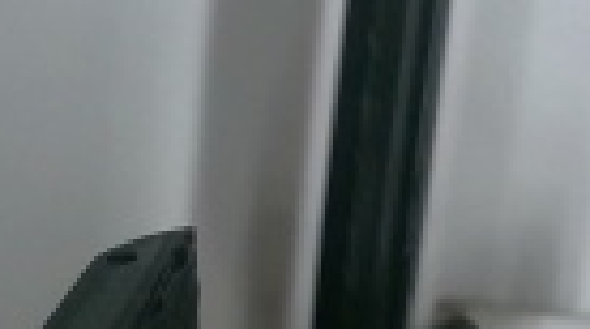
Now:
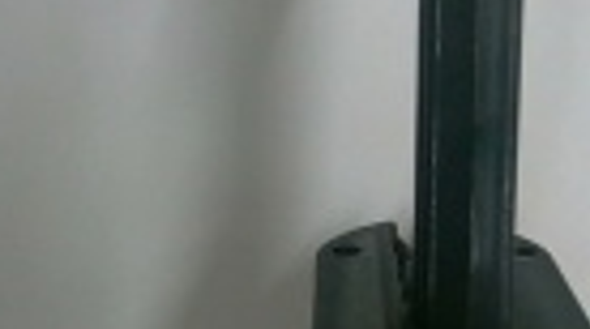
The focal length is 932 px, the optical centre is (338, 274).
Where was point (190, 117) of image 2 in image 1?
out of view
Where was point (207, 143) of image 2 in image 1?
out of view
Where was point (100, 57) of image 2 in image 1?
out of view
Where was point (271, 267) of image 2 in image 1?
out of view
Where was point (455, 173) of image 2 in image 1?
moved
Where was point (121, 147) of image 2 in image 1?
out of view
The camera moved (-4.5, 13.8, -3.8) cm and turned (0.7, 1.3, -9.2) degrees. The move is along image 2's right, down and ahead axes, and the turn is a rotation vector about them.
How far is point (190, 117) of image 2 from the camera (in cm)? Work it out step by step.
In image 1: out of view, so can't triangulate
Estimated depth ≈ 17.1 cm
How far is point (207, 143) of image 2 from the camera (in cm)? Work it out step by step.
In image 1: out of view, so can't triangulate
Estimated depth ≈ 17.2 cm
